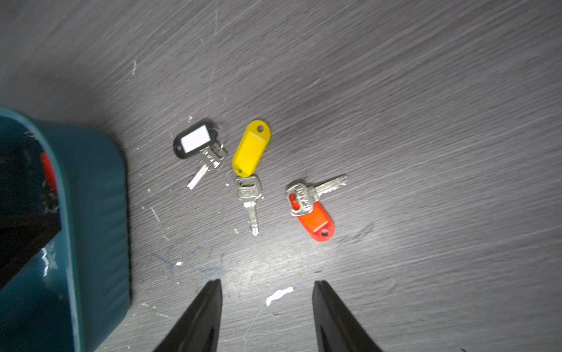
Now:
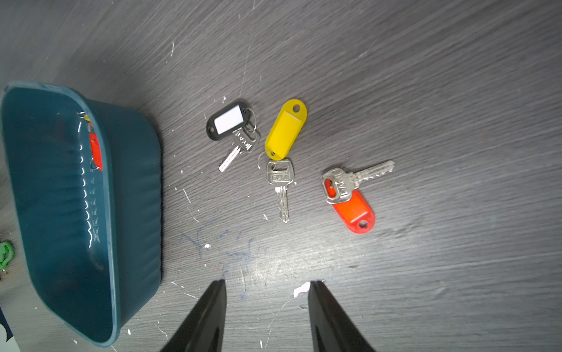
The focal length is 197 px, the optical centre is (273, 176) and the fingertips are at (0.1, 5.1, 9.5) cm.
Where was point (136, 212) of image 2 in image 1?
[100, 235]
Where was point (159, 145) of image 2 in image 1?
[122, 164]
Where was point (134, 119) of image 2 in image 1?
[93, 138]
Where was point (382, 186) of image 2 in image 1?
[339, 198]
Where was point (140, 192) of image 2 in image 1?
[103, 214]
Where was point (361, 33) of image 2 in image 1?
[314, 63]
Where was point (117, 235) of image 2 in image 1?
[77, 258]
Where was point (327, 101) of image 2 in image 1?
[288, 123]
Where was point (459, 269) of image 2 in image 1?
[404, 266]
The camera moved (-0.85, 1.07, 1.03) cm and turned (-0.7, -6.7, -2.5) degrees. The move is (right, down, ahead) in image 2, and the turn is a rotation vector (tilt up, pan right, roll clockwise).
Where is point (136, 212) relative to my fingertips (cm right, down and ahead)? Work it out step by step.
In image 1: (100, 235)
Lens distortion: small, but non-square pixels can throw off triangulation
Depth ≈ 19.1 cm
Right of the camera ≈ -13.2 cm
Down from the camera ≈ 3.3 cm
Offset = (right, down, depth) − fingertips = (-13.2, 3.3, 19.1) − (0.1, 5.1, 9.5) = (-13.3, -1.8, 9.6) cm
Is that point where the fingertips would close? no
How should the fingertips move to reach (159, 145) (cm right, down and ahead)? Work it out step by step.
In image 1: (122, 164)
Lens distortion: small, but non-square pixels can throw off triangulation
Depth ≈ 21.0 cm
Right of the camera ≈ -12.2 cm
Down from the camera ≈ -3.1 cm
Offset = (right, down, depth) − fingertips = (-12.2, -3.1, 21.0) − (0.1, 5.1, 9.5) = (-12.3, -8.2, 11.5) cm
Is that point where the fingertips would close? no
